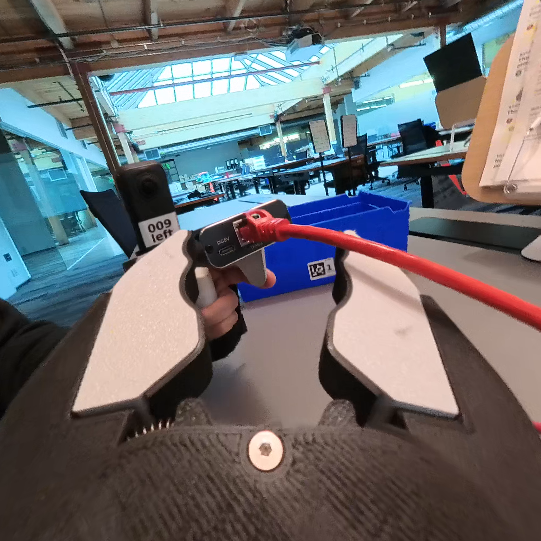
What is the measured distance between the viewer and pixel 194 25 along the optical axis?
4349 mm

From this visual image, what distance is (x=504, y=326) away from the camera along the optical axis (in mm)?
288

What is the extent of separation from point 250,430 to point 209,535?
1.5 centimetres

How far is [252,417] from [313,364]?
0.079 meters

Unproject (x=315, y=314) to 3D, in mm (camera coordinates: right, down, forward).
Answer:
(59, 56, 386)

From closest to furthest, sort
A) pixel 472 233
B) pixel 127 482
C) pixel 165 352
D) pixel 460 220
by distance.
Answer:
pixel 127 482 < pixel 165 352 < pixel 472 233 < pixel 460 220

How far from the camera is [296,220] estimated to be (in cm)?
61.0

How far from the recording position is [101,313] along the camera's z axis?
8.2cm

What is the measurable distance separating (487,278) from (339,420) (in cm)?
40.8

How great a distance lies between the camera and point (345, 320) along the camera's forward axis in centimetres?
8.2

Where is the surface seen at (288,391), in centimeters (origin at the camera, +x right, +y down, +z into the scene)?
(1.6, 11.0, 27.3)

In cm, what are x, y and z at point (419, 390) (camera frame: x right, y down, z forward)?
(3.3, 2.6, 6.6)

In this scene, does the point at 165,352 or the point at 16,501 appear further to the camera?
the point at 165,352

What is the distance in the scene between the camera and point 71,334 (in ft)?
0.251

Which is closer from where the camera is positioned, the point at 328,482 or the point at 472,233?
the point at 328,482

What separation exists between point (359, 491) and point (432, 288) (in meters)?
0.386

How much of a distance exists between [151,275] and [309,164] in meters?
4.360

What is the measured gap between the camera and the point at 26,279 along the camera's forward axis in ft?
15.059

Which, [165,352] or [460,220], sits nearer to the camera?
[165,352]

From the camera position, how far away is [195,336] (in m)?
0.077

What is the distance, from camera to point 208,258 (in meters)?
0.159

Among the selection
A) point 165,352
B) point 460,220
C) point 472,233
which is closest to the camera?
point 165,352

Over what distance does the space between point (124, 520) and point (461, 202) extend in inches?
122.48
